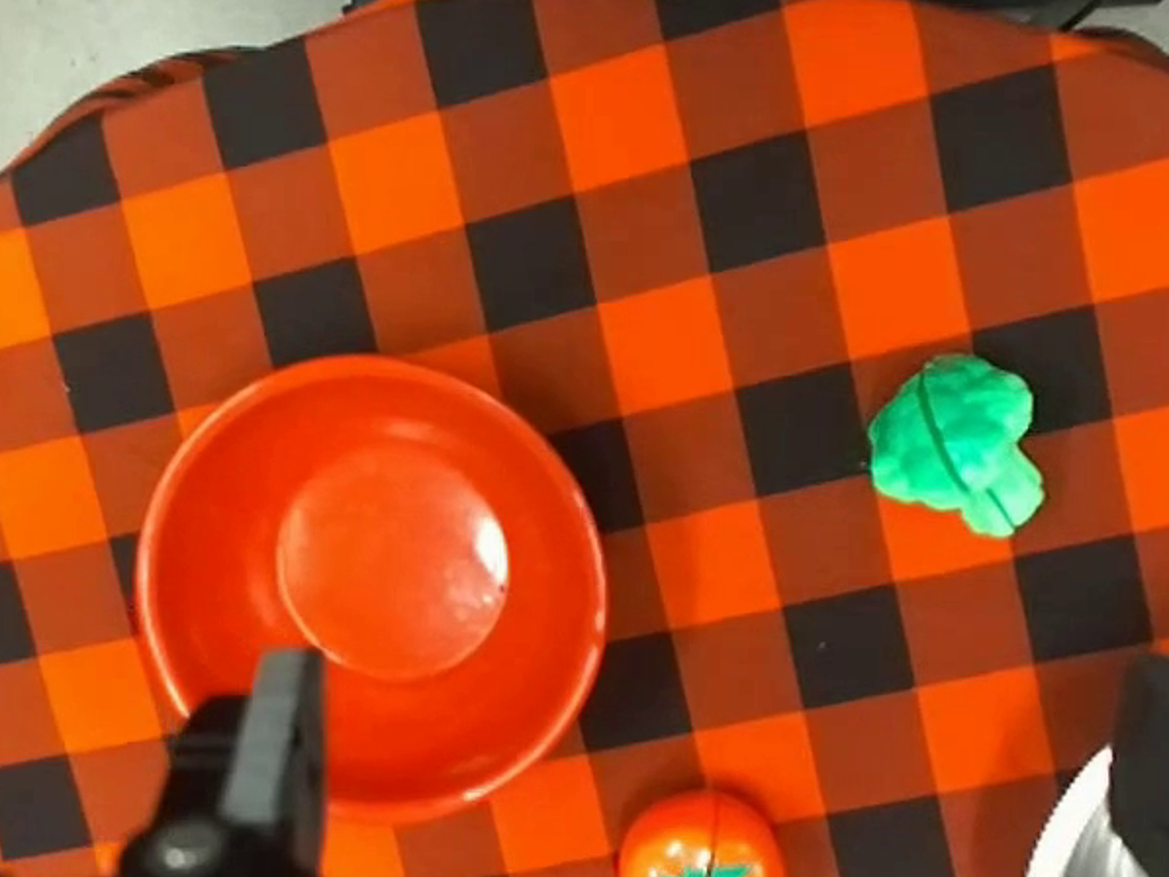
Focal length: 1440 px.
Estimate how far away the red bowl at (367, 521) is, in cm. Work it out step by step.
Physical size: about 16.7 cm
Edge pixels: (177, 453), (578, 710)
Size in pixels = sqrt((578 - 177)^2 + (710 - 453)^2) = 476 px
Distance from the camera = focal length * physical size / size in pixels = 1440 * 16.7 / 476 = 50.5 cm
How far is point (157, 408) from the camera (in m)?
0.555
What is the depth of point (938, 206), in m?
0.491
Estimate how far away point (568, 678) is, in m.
0.499
